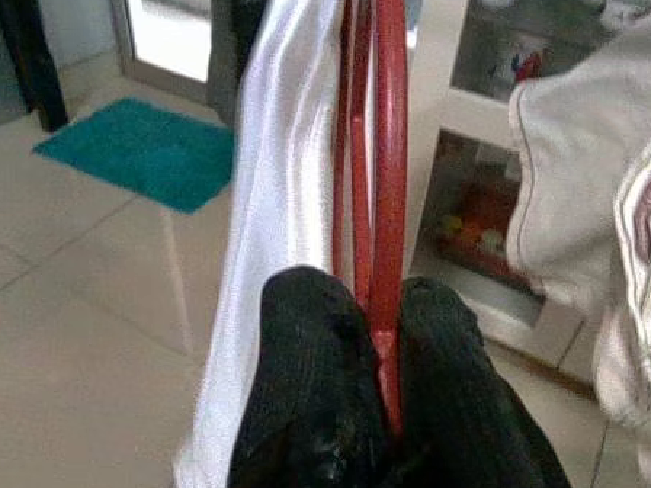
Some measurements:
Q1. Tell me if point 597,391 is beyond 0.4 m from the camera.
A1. No.

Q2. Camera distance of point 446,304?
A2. 0.088 m.

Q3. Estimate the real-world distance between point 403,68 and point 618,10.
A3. 0.847 m.

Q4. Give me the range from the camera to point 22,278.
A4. 1.156 m.

